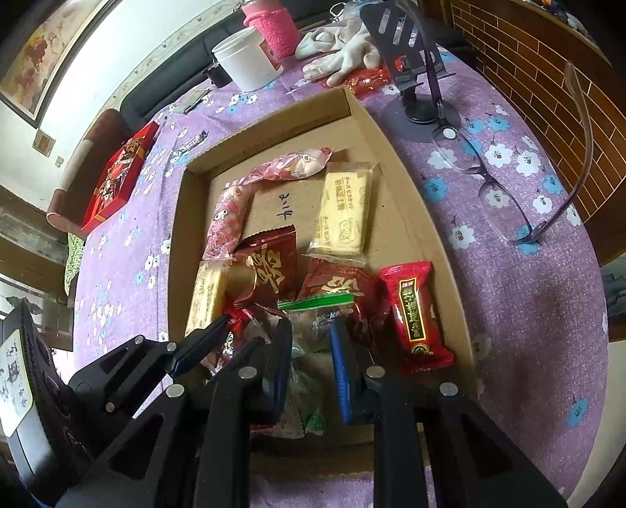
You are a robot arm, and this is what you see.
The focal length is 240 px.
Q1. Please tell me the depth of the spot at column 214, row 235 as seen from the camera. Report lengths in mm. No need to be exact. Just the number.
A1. 203

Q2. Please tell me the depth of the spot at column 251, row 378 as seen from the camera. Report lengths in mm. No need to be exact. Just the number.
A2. 75

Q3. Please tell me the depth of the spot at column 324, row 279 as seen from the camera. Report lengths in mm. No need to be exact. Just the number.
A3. 150

